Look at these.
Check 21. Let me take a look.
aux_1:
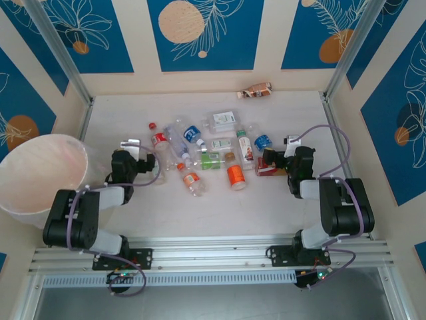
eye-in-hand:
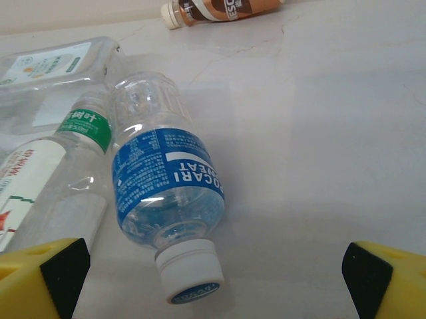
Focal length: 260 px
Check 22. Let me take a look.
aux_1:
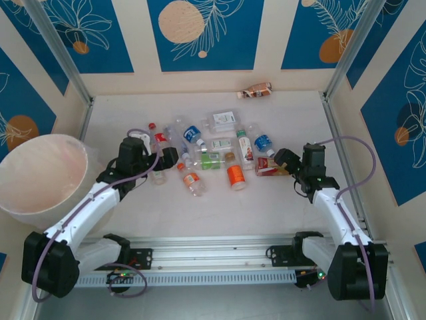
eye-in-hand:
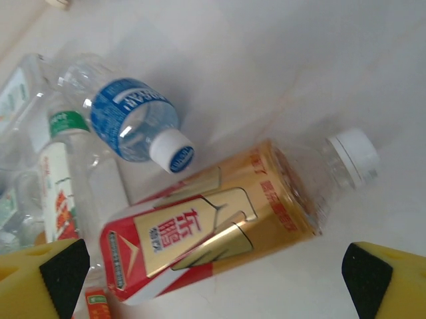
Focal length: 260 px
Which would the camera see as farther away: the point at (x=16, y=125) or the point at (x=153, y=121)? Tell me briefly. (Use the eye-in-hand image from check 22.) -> That's the point at (x=16, y=125).
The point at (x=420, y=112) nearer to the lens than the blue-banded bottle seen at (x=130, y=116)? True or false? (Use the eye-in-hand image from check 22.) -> true
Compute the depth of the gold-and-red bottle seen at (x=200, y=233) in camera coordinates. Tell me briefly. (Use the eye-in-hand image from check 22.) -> Close to 0.146 m.
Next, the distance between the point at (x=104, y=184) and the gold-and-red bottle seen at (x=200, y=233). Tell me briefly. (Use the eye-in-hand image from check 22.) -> Best guess: 0.176 m.
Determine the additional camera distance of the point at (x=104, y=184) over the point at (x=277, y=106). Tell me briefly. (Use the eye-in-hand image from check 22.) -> Depth difference is 0.075 m.
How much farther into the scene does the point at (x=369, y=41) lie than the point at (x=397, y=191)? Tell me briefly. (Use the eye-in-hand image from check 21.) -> It's 0.110 m deeper.
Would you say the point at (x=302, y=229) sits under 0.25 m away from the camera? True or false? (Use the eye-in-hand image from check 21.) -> true
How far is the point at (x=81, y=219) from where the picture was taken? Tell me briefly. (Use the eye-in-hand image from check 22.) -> Its depth is about 0.202 m.
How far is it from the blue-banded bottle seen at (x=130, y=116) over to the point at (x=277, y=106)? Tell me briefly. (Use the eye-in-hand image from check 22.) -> Estimated: 0.115 m.
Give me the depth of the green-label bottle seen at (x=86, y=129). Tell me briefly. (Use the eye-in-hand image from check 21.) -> The depth is 0.200 m.
